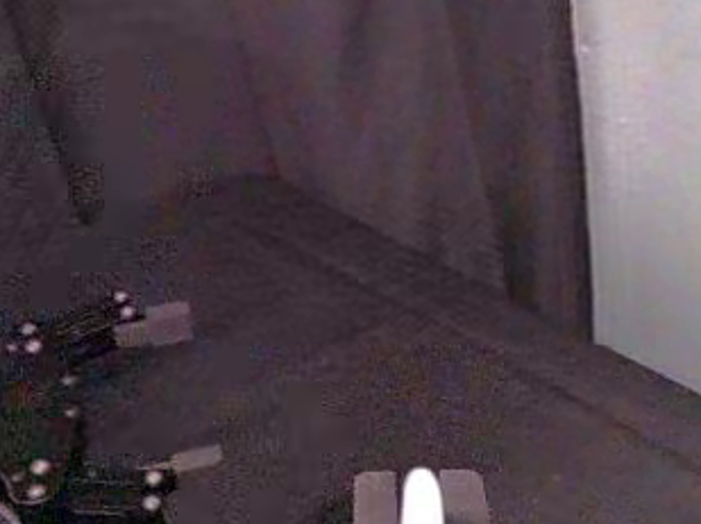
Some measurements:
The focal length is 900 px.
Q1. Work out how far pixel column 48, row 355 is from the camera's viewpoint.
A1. ~386mm

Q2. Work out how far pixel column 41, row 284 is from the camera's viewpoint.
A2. ~732mm

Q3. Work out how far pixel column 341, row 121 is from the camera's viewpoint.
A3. ~877mm

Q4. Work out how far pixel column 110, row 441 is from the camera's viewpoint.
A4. ~545mm

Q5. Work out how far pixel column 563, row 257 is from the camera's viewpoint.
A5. ~933mm

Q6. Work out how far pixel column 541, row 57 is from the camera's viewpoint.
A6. ~830mm

